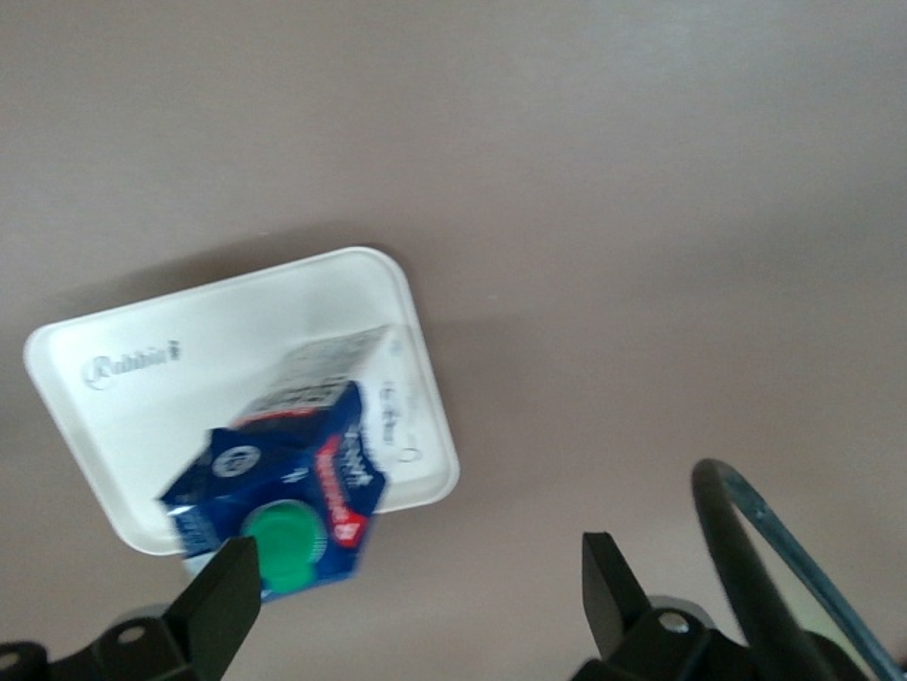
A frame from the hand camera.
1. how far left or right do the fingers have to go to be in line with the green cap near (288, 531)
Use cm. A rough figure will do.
left by 6
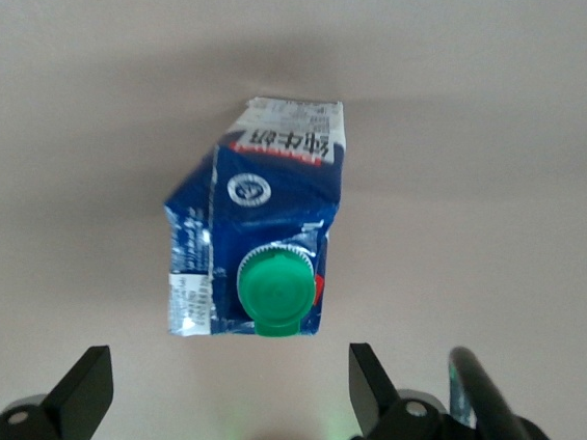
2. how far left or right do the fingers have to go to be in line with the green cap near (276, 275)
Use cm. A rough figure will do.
right by 2
